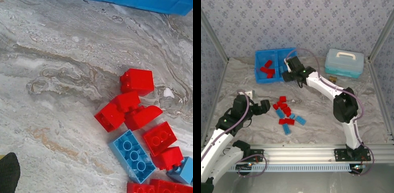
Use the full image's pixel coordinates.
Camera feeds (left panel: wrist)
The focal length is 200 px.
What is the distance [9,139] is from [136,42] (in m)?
0.25

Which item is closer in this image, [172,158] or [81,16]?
[172,158]

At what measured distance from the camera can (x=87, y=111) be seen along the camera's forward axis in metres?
0.29

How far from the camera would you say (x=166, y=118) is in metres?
0.32

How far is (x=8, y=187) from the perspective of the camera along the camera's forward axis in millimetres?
91

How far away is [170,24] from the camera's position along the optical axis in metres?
0.39

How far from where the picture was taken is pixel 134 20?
366mm

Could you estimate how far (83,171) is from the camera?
26.0 cm

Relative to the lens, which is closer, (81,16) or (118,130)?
(118,130)

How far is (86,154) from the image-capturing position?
26.7 cm

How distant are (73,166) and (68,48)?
16.9cm

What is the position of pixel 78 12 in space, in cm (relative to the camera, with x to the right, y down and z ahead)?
(-3.1, -14.2, 33.4)

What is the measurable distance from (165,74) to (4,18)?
0.892ft

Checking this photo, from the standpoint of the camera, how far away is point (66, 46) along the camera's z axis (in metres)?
0.31

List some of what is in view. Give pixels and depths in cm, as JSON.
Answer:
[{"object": "loose legos", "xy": [149, 141], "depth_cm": 27.8}]

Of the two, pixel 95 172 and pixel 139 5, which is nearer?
pixel 95 172

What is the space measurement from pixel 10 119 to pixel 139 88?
17.5 cm

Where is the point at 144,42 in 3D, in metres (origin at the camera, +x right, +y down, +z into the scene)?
(0.087, -0.100, 0.357)
